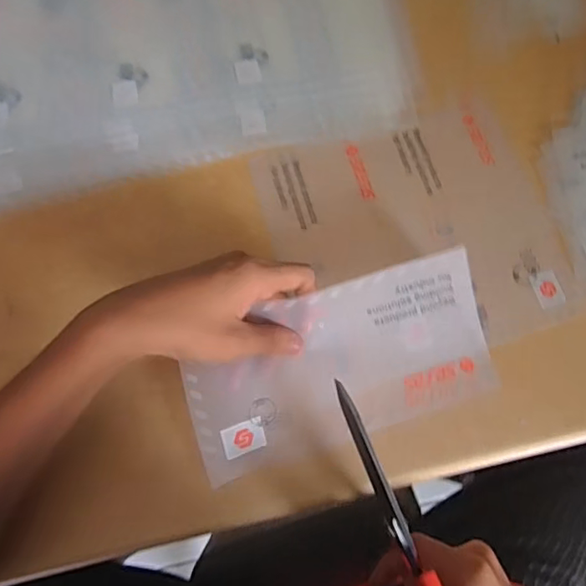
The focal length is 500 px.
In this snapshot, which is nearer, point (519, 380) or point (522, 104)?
point (519, 380)

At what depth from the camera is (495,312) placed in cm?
37.5

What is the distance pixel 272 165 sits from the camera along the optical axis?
42.5cm

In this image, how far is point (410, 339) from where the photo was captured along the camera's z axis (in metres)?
0.363

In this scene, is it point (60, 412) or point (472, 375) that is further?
point (472, 375)

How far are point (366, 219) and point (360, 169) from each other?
46 millimetres

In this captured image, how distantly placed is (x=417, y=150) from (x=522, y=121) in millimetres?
96

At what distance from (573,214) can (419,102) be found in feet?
0.540

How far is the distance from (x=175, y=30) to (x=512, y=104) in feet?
1.049

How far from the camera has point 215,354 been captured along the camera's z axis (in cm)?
31.9

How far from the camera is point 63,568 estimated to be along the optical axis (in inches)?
13.76

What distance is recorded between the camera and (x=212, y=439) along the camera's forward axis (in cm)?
35.1

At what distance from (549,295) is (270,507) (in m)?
0.257

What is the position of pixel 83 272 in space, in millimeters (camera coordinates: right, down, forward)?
(-164, -19, 420)

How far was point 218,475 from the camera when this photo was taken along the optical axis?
1.148 feet

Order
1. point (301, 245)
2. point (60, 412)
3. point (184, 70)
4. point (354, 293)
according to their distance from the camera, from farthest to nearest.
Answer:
point (184, 70) > point (301, 245) > point (354, 293) > point (60, 412)

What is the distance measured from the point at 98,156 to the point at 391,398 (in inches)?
12.41

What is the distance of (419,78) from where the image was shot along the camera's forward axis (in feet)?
1.406

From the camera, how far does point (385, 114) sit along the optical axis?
42.7cm

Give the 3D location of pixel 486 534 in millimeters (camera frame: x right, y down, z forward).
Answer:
(212, 260, 545)

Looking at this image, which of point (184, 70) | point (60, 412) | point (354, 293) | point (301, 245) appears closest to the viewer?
point (60, 412)

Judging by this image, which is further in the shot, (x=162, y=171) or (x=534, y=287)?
(x=162, y=171)

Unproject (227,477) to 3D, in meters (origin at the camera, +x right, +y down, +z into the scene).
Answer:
(-0.041, 0.121, 0.352)
